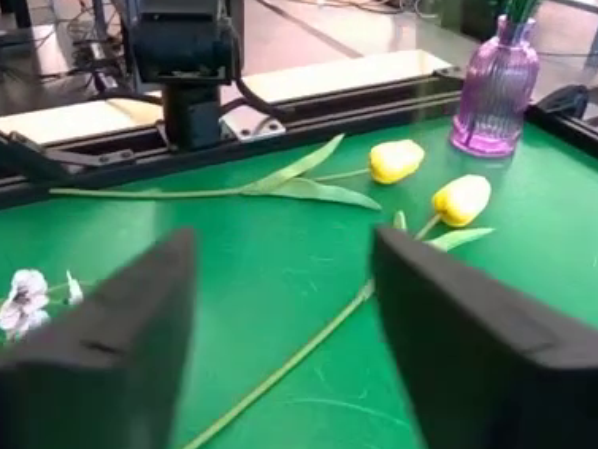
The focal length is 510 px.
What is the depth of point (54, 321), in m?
0.066
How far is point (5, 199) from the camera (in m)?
0.449
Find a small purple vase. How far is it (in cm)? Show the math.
Position in the image: (502, 75)
Edges: (479, 156), (514, 24)
Apparent size = √((514 - 479)² + (156 - 24)²) = 137 px
True size ≈ 12.9 cm
Distance from the camera = focal length · true size / apparent size = 510 · 12.9 / 137 = 48.0 cm
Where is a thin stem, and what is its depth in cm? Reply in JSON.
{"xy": [272, 383], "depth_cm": 30.2}
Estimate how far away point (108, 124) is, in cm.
58.2
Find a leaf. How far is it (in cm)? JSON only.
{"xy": [268, 184], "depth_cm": 46.9}
